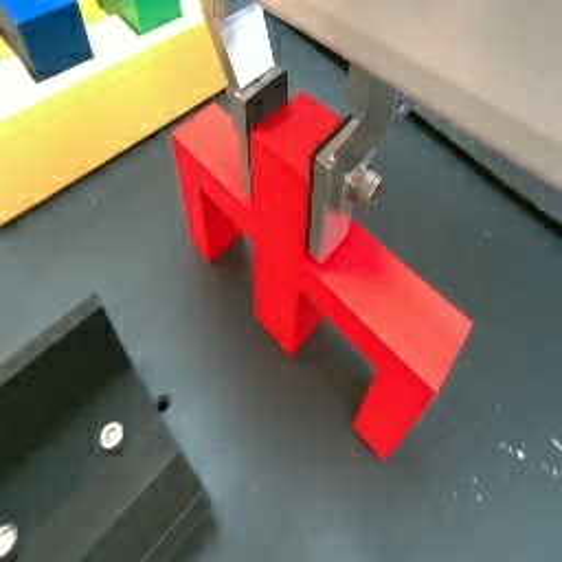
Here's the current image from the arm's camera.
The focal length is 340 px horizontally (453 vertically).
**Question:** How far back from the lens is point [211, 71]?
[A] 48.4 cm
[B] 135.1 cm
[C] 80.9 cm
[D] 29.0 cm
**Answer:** [D] 29.0 cm

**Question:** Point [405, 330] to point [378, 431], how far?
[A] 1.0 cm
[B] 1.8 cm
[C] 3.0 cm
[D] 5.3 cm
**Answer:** [D] 5.3 cm

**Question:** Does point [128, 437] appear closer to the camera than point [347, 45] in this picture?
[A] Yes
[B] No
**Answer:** [B] No

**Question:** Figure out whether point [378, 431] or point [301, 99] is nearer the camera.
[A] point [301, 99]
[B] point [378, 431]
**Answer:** [A] point [301, 99]

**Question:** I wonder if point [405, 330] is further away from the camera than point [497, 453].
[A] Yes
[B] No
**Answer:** [B] No

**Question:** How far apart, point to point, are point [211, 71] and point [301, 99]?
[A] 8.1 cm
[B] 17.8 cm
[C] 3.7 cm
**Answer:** [B] 17.8 cm

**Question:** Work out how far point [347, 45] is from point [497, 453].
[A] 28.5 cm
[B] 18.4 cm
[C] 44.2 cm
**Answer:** [B] 18.4 cm

